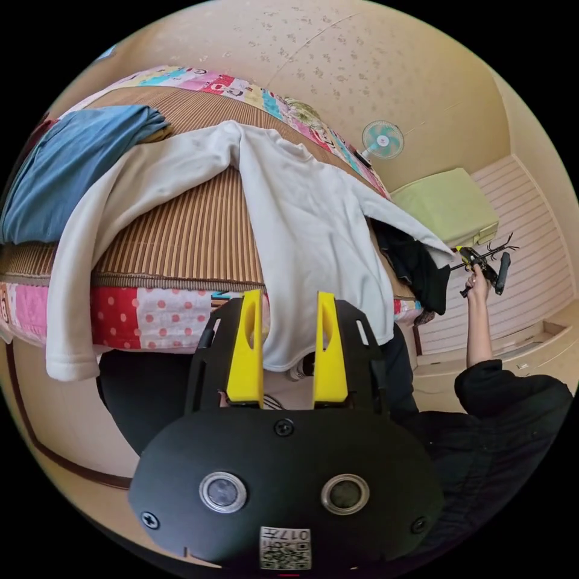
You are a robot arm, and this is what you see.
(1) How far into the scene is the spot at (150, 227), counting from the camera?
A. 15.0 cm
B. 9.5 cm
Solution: A.
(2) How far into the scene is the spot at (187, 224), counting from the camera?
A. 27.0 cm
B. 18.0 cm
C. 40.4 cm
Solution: B.
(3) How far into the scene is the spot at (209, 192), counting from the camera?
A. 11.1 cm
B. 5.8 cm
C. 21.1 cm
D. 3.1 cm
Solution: C.
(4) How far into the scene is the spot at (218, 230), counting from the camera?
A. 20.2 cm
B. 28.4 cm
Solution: A.
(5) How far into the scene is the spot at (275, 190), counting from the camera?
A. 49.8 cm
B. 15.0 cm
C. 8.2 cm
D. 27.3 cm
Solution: D.
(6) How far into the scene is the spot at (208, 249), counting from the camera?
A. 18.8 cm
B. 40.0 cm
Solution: A.
